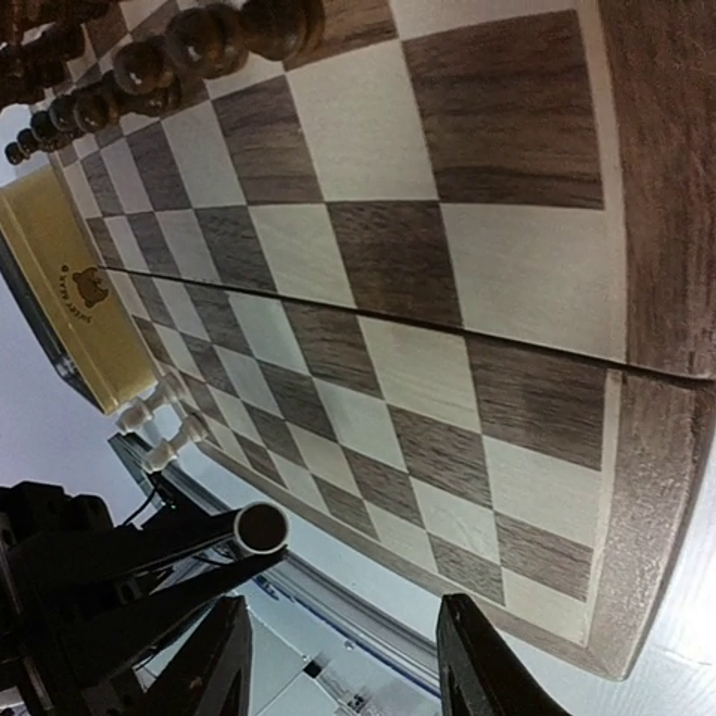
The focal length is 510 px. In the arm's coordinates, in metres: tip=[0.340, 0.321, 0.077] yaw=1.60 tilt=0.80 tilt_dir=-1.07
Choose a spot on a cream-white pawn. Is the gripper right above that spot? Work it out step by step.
Cream-white pawn: pixel (194, 431)
Going straight down, the gripper lands at: (489, 453)
Offset right in the picture ≈ -0.160 m
Offset up in the picture ≈ -0.130 m (measured parallel to the ground, though from here the point appears above the landing spot)
Picture right, in the arm's axes = (cos(yaw), sin(yaw)) = (cos(1.60), sin(1.60)) = (-0.029, 1.000)
Picture up, in the arm's axes = (-sin(yaw), cos(yaw)) = (-1.000, -0.029)
Move = offset right * picture right + offset up * picture up = -0.160 * (-0.029, 1.000) + (-0.130) * (-1.000, -0.029) = (0.135, -0.156) m
Target = tip + move = (0.340, 0.321) + (0.135, -0.156) = (0.475, 0.165) m
Distance to move = sqrt(0.135^2 + (-0.156)^2) = 0.206 m
Lined up (within 0.02 m)? 0.206 >= 0.02, so no
